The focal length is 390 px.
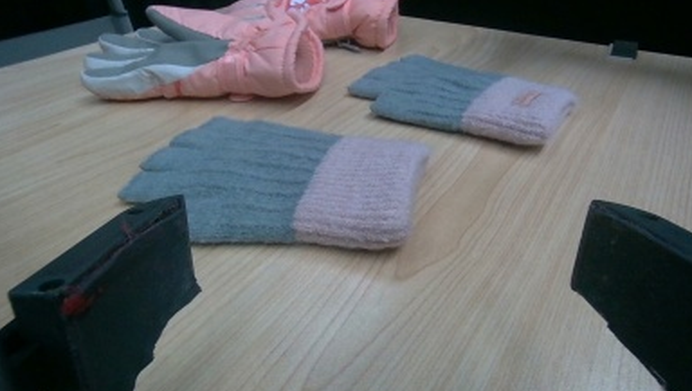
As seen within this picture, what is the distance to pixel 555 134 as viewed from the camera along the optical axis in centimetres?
25.5

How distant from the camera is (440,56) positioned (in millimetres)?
376

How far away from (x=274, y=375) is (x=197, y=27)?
11.89 inches

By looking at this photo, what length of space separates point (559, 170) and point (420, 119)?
90mm

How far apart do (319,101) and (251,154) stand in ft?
0.317

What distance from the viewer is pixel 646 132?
253 millimetres

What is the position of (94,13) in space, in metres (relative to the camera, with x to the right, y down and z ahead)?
(-0.891, -0.646, 1.382)

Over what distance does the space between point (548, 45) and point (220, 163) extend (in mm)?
351

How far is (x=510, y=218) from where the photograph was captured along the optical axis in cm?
19.1

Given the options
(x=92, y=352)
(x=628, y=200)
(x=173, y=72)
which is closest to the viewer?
(x=92, y=352)

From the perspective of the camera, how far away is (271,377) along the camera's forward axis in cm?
13.2

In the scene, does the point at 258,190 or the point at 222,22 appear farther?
the point at 222,22

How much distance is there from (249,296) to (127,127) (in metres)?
0.196

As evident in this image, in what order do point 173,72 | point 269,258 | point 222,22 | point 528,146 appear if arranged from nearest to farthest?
1. point 269,258
2. point 528,146
3. point 173,72
4. point 222,22

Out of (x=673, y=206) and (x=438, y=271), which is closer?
(x=438, y=271)

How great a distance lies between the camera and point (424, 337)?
14.2 centimetres

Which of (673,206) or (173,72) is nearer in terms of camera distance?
(673,206)

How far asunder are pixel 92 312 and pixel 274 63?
0.797 ft

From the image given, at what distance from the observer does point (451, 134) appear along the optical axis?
0.851 feet

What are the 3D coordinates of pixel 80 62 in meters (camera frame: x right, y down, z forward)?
(-0.278, -0.140, 0.407)

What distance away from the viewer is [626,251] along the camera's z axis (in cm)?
7.5

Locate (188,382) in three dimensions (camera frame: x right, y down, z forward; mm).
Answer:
(-53, 63, 131)

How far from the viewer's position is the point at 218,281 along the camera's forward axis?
6.54 inches
